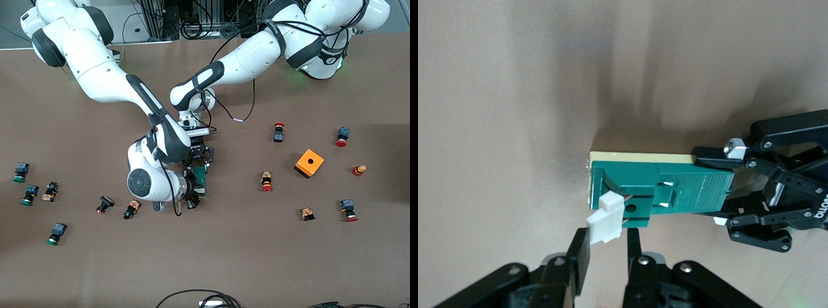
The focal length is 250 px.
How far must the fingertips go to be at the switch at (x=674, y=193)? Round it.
7cm
